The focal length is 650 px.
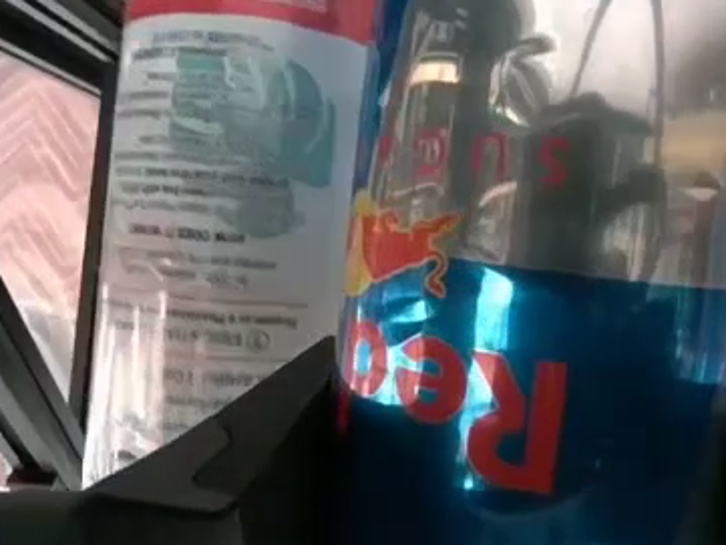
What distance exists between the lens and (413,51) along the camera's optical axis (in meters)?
0.069

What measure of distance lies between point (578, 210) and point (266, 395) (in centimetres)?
4.4

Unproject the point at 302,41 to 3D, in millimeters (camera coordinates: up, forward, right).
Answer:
(42, 119, -11)

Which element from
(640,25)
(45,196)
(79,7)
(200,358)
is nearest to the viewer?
(640,25)

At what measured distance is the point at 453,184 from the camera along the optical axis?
66 mm

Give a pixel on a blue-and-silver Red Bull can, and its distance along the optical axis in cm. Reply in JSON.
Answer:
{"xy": [560, 282], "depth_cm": 6.2}

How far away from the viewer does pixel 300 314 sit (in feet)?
0.406

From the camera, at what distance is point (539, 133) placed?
62 millimetres

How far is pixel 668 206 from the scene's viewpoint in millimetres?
62

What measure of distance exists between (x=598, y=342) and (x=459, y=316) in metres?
0.014

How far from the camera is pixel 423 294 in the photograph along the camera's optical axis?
0.067m

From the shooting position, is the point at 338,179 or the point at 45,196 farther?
the point at 45,196

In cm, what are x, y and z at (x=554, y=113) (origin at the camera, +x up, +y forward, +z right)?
(1.6, 6.2, 1.9)

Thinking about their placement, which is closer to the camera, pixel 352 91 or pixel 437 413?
pixel 437 413

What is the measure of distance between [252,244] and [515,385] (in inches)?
2.72

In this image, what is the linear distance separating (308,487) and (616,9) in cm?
6.3

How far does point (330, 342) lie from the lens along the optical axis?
10.3 cm

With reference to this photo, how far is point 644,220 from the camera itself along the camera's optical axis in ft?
0.202
